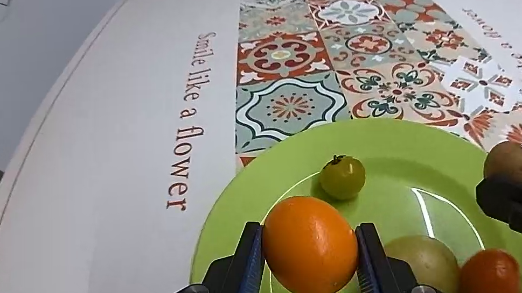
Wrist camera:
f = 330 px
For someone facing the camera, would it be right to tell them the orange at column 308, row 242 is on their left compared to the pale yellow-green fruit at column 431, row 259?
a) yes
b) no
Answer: b
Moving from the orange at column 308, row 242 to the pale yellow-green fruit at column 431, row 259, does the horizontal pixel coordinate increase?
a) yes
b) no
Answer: a
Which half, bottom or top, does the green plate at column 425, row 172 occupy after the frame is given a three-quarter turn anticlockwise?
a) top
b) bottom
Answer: b
